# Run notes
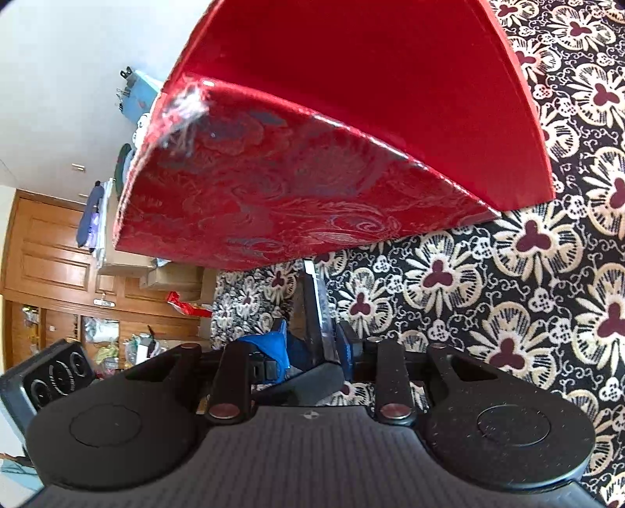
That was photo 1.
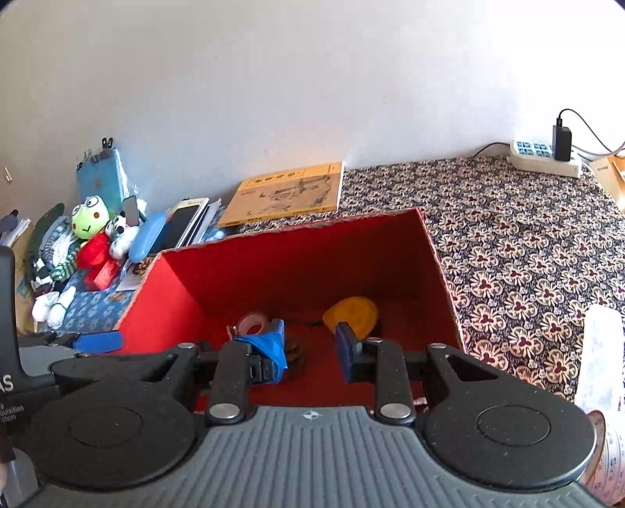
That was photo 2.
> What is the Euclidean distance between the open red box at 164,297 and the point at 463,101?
24.1 inches
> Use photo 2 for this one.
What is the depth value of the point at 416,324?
11.2 inches
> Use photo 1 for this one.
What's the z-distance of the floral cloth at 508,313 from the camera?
3.7 inches
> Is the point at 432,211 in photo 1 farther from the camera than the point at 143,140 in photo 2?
No
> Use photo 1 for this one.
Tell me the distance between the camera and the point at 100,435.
1.5 inches
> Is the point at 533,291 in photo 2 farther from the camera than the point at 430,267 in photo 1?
Yes
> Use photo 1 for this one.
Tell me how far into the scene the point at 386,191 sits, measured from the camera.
3.6 inches
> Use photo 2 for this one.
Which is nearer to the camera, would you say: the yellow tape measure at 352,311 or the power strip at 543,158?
The yellow tape measure
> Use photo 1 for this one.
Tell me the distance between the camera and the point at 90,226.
36.1 inches
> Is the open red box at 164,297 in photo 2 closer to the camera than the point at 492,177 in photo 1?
No
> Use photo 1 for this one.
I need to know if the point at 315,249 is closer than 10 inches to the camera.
Yes
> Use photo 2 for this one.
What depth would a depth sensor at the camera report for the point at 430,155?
22.1 inches
